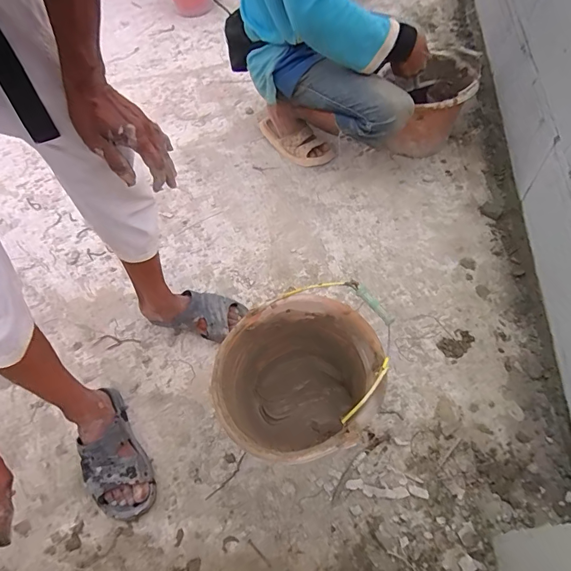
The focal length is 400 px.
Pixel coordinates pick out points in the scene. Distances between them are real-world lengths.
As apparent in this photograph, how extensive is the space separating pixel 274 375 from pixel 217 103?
3.690 feet

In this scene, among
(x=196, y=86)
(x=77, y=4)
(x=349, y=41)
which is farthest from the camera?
(x=196, y=86)

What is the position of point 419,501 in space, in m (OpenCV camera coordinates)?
(0.236, 0.382, 0.706)

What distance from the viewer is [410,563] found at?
25.97 inches

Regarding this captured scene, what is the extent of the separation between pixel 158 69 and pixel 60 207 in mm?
843

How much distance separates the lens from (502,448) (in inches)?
29.30

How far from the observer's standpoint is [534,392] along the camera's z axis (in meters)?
0.814

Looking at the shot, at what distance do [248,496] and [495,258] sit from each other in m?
0.807

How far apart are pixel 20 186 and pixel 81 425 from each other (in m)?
0.971

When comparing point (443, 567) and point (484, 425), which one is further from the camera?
point (484, 425)

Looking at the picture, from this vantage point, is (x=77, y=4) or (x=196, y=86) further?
(x=196, y=86)

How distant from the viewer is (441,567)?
65.2 cm

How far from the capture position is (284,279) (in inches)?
39.67

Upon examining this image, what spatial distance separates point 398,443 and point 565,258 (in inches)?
19.62

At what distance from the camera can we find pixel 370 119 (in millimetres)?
979

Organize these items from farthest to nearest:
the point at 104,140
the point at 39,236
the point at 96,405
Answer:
1. the point at 39,236
2. the point at 96,405
3. the point at 104,140

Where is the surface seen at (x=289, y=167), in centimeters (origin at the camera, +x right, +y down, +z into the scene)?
(1.4, -37.5, 126.5)

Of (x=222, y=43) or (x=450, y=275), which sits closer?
(x=450, y=275)

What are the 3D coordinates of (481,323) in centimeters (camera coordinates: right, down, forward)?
(44.3, 8.5, 90.3)

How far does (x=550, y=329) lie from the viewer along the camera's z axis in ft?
2.779

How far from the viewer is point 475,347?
86.9 centimetres

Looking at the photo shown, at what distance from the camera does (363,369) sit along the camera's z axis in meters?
0.714

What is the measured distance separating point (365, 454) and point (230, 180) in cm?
88.4
